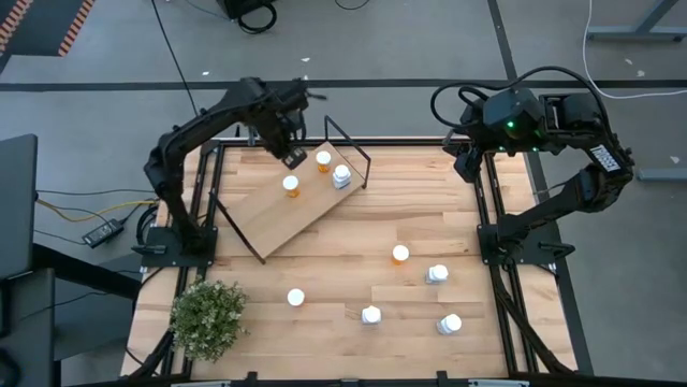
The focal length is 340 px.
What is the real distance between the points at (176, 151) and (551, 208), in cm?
80.9
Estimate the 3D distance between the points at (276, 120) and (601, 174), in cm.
68.6
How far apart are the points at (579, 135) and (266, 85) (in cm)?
58.6
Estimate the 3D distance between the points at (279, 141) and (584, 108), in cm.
59.5
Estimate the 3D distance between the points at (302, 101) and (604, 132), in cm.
55.3
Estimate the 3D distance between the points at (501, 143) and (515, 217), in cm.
36.6
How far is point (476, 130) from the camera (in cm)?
58.4
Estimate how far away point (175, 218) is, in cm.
82.4
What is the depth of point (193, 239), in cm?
91.5
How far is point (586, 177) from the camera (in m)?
0.691
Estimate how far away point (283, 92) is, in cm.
73.1
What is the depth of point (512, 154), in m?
0.613
